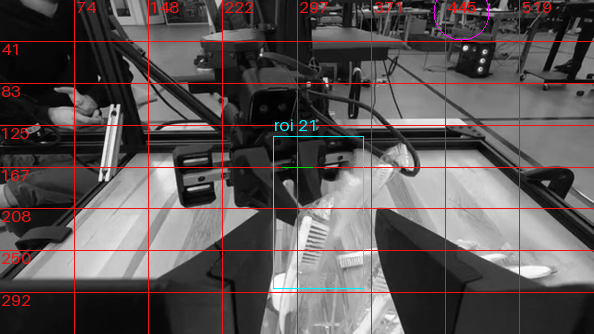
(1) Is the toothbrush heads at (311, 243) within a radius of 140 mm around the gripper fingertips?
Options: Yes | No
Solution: Yes
